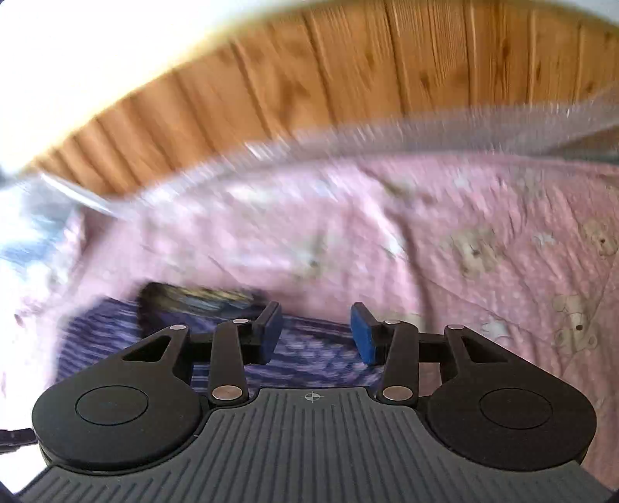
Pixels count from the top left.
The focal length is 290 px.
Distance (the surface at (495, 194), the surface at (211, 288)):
12.9 in.
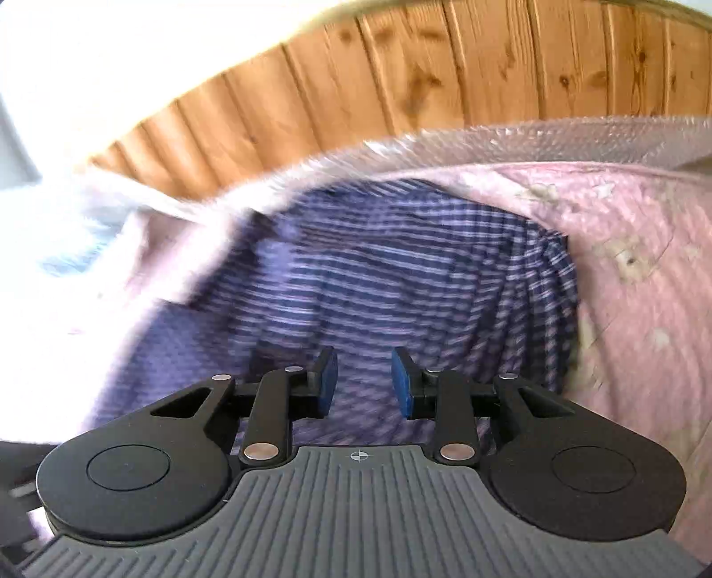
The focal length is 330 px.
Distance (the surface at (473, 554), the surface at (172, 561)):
1.7 in.
